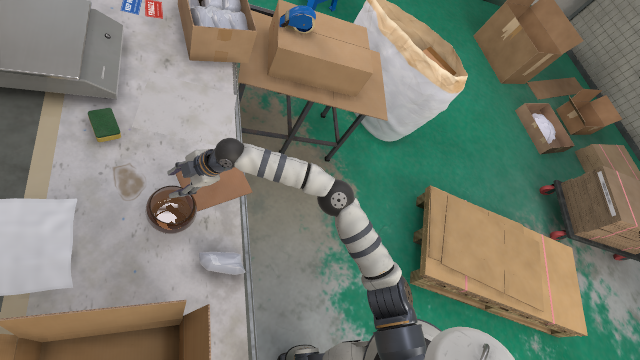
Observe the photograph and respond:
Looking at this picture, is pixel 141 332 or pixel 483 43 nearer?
pixel 141 332

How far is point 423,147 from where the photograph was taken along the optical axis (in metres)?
2.654

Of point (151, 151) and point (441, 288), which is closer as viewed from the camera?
point (151, 151)

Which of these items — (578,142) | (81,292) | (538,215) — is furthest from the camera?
(578,142)

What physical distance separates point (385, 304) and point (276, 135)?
1297 mm

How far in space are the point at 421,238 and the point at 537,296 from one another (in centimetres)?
78.8

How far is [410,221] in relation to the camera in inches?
90.40

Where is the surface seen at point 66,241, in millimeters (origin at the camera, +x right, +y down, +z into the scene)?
(-650, 158, 909)

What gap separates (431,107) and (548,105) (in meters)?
2.043

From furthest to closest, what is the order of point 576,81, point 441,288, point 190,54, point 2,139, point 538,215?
point 576,81 > point 538,215 > point 441,288 > point 190,54 > point 2,139

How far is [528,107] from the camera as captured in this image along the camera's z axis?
11.105 feet

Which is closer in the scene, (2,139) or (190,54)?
(2,139)

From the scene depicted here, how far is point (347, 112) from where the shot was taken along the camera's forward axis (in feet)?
8.246

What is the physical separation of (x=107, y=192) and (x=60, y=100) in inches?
13.11

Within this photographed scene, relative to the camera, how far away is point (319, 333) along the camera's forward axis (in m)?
1.765

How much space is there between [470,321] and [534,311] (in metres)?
0.381

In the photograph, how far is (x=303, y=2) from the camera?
9.421 ft

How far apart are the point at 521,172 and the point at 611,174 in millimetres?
586

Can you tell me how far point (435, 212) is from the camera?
2.154 m

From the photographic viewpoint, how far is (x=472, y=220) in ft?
7.325

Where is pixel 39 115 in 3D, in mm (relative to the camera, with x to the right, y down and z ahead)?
(-809, -186, 1022)

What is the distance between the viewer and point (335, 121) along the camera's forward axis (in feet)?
7.127

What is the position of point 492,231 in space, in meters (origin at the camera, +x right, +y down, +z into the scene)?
(1.098, 0.328, 2.257)
